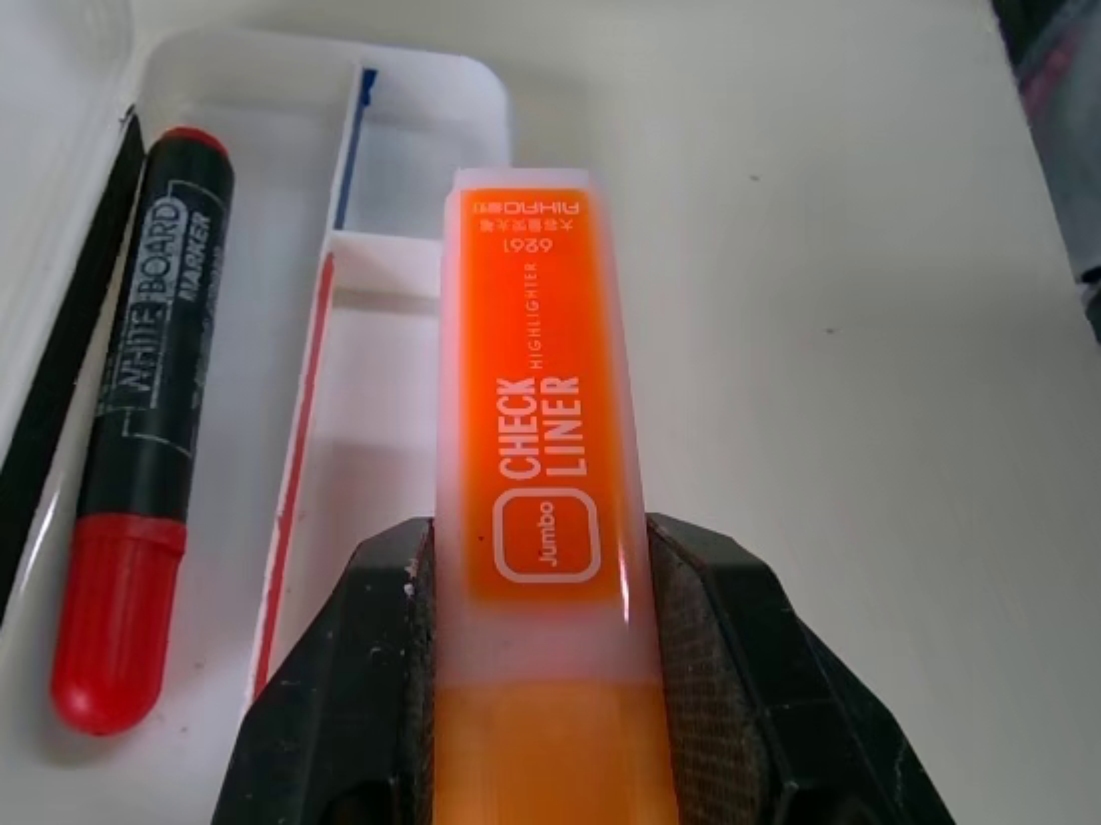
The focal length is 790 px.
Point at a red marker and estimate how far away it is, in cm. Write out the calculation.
Pixel: (151, 423)
Opposite edges: (93, 424), (194, 440)
Apparent size = sqrt((194 - 93)**2 + (440 - 424)**2) = 102 px
True size ~ 1.7 cm
Depth = focal length * true size / apparent size = 790 * 1.7 / 102 = 13.2 cm
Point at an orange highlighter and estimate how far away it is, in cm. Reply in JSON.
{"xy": [535, 459], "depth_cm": 10.0}
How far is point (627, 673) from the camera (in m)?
0.089
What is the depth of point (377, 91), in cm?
19.6
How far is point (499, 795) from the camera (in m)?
0.083
